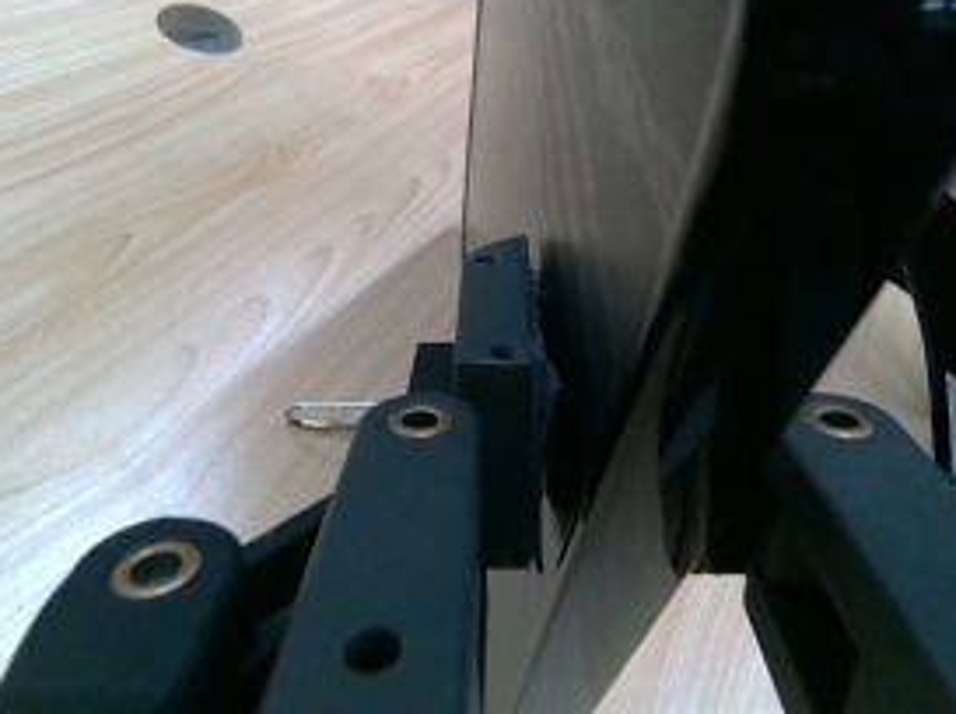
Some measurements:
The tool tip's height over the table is twenty-one centimetres.
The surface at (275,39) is zero centimetres above the table.
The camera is twenty-eight centimetres above the table.
